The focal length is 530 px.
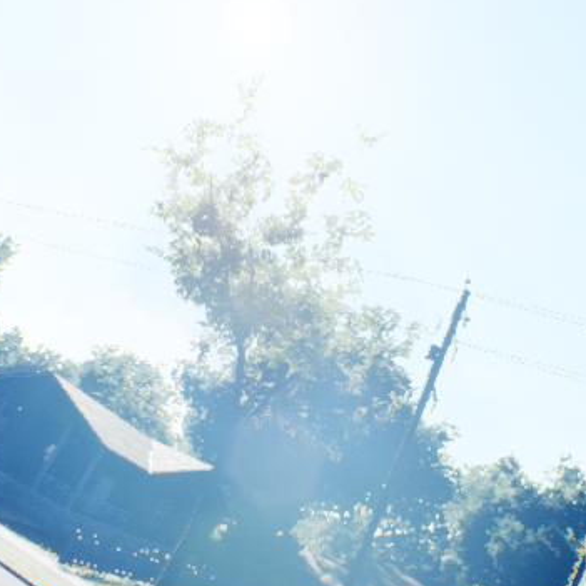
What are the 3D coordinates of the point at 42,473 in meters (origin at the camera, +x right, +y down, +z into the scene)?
(-12.41, 9.02, 24.92)

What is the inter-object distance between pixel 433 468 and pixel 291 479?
51.6 feet

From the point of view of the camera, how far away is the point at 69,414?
26490mm

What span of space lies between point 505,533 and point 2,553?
48121 mm

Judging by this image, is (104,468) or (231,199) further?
(104,468)

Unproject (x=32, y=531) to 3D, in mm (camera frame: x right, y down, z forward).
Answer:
(-10833, 9985, 20572)

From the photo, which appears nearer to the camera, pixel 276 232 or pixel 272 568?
pixel 276 232

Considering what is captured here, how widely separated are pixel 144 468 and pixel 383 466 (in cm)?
3389

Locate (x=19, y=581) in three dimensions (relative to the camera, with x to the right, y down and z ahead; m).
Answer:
(-7.25, 7.67, 12.90)

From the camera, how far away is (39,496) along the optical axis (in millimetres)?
24063

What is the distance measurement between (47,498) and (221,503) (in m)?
14.9

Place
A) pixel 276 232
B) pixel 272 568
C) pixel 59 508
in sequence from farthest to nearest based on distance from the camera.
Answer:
pixel 272 568, pixel 59 508, pixel 276 232

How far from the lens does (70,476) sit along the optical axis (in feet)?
98.7

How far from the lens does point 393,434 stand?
174 feet

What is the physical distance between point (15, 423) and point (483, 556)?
4821 cm

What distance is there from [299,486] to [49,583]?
35.5 metres

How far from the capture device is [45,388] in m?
27.9

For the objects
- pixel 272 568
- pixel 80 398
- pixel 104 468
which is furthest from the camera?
pixel 272 568

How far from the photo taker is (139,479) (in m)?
28.8

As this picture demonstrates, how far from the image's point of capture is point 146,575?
21608 mm

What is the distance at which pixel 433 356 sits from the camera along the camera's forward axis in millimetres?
14439

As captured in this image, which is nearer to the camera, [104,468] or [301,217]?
[301,217]

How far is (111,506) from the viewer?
2616 centimetres
